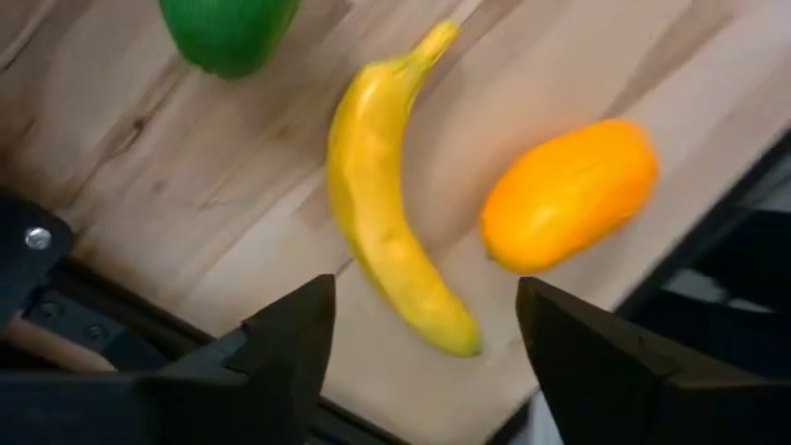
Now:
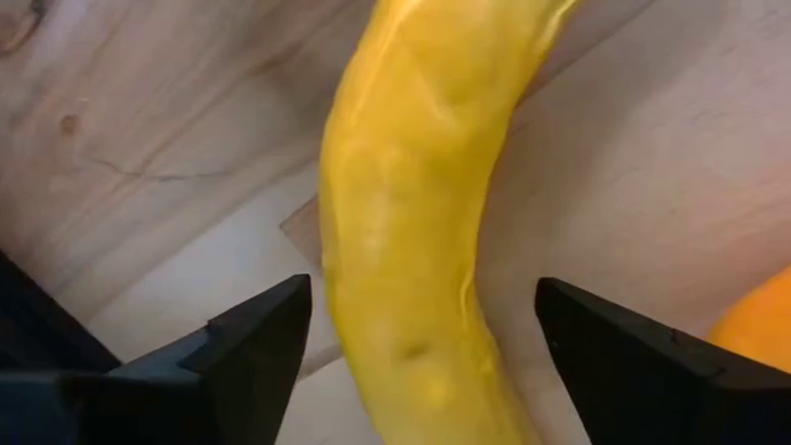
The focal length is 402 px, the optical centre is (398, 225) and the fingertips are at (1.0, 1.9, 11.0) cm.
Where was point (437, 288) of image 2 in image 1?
[392, 215]
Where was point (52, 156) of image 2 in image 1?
[147, 207]
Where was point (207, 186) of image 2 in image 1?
[248, 203]
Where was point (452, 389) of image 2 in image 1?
[408, 253]
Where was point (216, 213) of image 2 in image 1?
[255, 216]
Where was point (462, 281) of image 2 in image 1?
[400, 212]
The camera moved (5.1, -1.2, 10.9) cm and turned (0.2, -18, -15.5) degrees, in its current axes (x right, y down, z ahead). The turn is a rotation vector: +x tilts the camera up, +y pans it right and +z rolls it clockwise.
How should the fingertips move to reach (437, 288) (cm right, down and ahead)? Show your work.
Match in image 1: (392, 215)
Lens distortion: small
Corrected for the turn = (392, 215) rotated by (-0.2, 18, 15.5) degrees = (523, 232)
Shift in x = 523 − 437 = 86 px
Pixels from centre = 523 − 398 = 125 px
Depth = (focal length × move right − pixels from centre × move ahead) ÷ shift = (402 × 5.1 − 125 × 10.9) ÷ 86 = (2050.2 − 1362.5) ÷ 86 = 687.7 ÷ 86 = 8.0 cm
Right of the camera = (x − centre x) × depth ÷ focal length = (437 − 398) × 8.0 ÷ 402 = 0.8 cm
Down from the camera = (y − centre y) × depth ÷ focal length = (288 − 225) × 8.0 ÷ 402 = 1.3 cm
From the fingertips = (right, down, depth) − fingertips = (0.8, 1.3, 8.0) − (1.0, 1.9, 11.0) = (-0.2, -0.6, -3.0) cm
If I closed now, would that point be between the fingertips? maybe
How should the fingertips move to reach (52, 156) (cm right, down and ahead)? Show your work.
Match in image 1: (147, 207)
Lens distortion: small
Corrected for the turn = (147, 207) rotated by (-0.2, 18, 15.5) degrees = (308, 168)
Shift in x = 308 − 52 = 256 px
Pixels from centre = 308 − 398 = -90 px
Depth = (focal length × move right − pixels from centre × move ahead) ÷ shift = (402 × 5.1 − (-90) × 10.9) ÷ 256 = (2050.2 − (-981)) ÷ 256 = 3031.2 ÷ 256 = 11.8 cm
Right of the camera ≈ -10.3 cm
Down from the camera ≈ -2.1 cm
From the fingertips = (right, down, depth) − fingertips = (-10.3, -2.1, 11.8) − (1.0, 1.9, 11.0) = (-11.3, -4.0, 0.8) cm
If I closed now, would that point be between the fingertips? no
